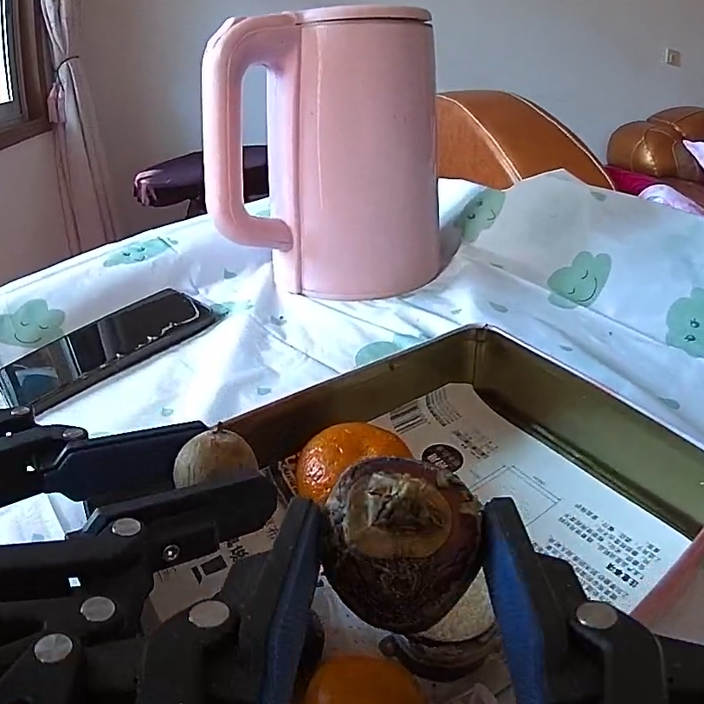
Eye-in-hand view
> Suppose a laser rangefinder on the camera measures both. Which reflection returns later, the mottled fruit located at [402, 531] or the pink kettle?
The pink kettle.
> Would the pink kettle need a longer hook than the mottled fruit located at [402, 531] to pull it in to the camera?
Yes.
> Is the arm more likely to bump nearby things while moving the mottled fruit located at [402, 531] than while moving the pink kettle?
No.
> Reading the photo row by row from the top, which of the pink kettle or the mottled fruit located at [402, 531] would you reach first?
The pink kettle.
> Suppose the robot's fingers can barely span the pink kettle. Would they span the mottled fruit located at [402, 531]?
Yes.
